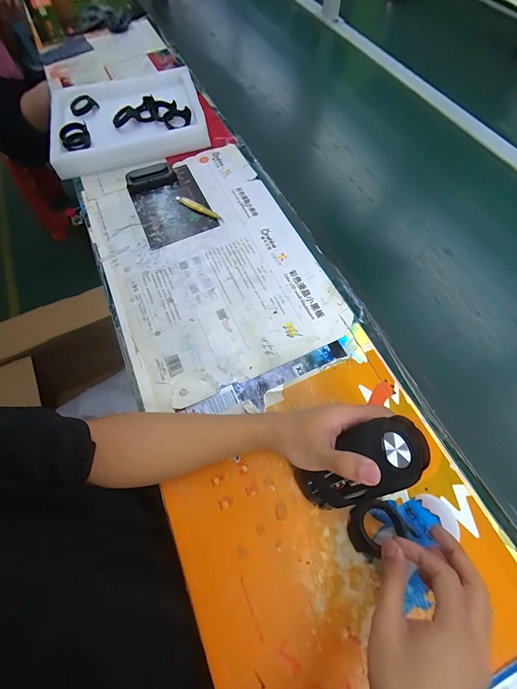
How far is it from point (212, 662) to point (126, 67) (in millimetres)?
1375

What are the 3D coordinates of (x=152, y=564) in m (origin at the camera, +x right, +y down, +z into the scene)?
(-0.122, 0.254, 0.341)

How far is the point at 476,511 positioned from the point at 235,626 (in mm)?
325

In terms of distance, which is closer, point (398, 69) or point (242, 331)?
point (242, 331)

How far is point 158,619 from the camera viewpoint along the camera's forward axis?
32.1 centimetres

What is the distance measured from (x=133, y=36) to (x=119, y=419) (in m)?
1.383

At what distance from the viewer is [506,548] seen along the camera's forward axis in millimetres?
359

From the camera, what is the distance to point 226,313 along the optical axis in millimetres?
503

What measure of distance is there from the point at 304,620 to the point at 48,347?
3.491 ft

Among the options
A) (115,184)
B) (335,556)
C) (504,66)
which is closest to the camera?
(335,556)

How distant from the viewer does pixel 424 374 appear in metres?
0.998

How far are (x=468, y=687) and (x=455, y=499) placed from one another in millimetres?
198

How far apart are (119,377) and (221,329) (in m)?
0.938

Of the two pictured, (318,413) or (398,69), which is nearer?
(318,413)

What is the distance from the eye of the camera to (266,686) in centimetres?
32.0

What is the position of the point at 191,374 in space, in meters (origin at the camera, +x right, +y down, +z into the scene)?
(-0.107, 0.047, 0.461)

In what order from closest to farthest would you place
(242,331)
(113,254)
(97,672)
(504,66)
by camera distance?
1. (97,672)
2. (242,331)
3. (113,254)
4. (504,66)

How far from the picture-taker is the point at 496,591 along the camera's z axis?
0.344 meters

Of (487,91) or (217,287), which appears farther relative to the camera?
(487,91)

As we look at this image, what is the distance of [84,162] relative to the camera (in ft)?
2.134

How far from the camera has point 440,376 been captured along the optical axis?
0.985 meters

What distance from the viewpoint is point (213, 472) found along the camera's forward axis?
0.404 meters

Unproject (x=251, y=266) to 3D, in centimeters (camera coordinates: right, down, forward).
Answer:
(-1.3, -14.7, 54.1)
